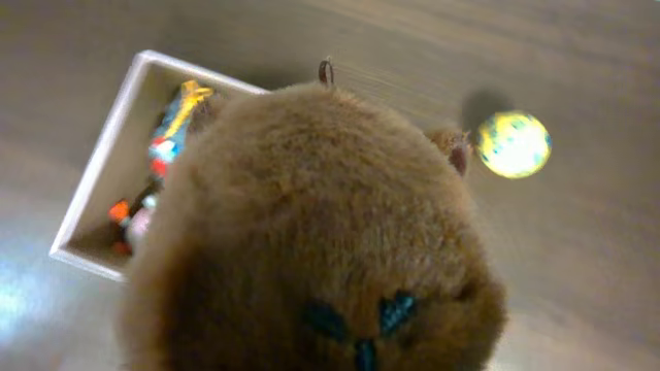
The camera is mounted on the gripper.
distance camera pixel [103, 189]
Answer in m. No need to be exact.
The depth is 0.29 metres.

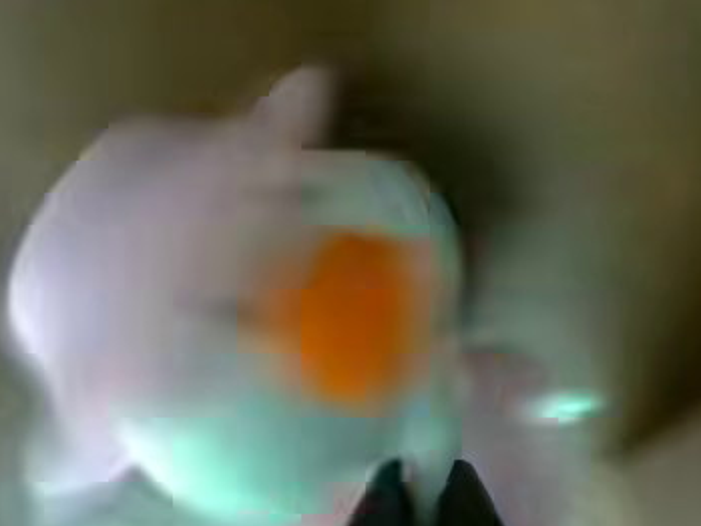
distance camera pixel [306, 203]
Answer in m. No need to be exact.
The depth is 0.10 metres.

